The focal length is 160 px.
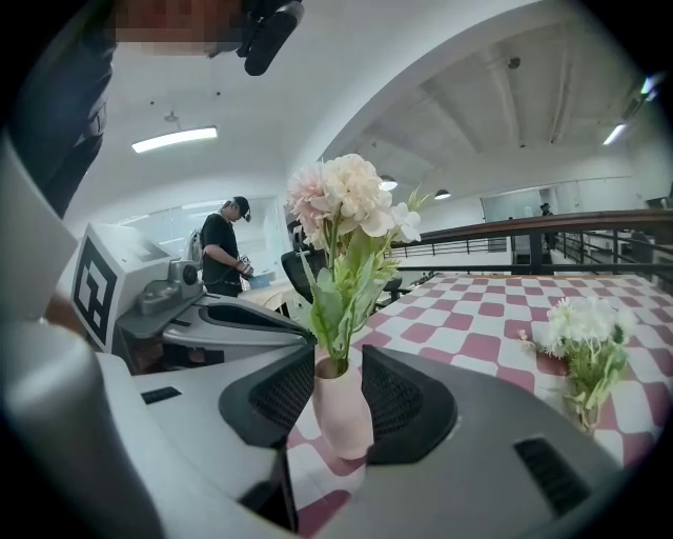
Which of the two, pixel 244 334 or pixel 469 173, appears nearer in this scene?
pixel 244 334

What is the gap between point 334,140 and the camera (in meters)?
1.350

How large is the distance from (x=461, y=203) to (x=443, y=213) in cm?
66.2

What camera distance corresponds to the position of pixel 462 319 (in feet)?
1.063

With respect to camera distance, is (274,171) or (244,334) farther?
(274,171)

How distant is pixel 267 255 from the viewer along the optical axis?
339.0cm

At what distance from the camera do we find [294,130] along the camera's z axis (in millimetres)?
2006

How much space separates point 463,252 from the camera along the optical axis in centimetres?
424.4

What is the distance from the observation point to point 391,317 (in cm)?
43.3

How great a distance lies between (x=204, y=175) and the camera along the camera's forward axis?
2.158m

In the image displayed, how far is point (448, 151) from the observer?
298.7 cm

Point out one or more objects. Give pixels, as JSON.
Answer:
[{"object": "vase", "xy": [343, 412]}]

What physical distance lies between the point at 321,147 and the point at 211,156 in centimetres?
223.0

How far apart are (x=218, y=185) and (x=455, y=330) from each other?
3.646m

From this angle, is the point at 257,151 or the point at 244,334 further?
the point at 257,151

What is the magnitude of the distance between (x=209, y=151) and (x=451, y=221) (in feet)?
21.122

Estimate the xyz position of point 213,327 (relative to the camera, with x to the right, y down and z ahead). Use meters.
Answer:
(-0.088, 0.042, 0.093)

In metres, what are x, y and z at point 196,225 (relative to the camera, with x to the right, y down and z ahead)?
(-2.779, -0.857, 2.468)
